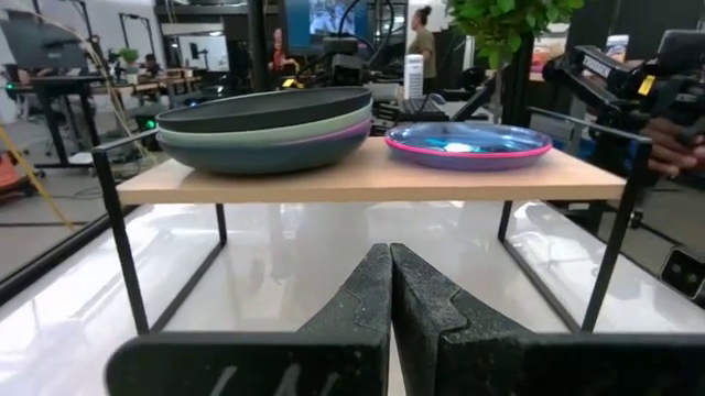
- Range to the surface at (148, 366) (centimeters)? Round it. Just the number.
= 4
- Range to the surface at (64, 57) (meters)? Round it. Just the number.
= 3.43
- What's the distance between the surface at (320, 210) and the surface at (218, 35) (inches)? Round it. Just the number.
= 166
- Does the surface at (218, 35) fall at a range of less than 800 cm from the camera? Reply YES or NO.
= YES
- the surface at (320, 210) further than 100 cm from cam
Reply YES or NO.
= NO
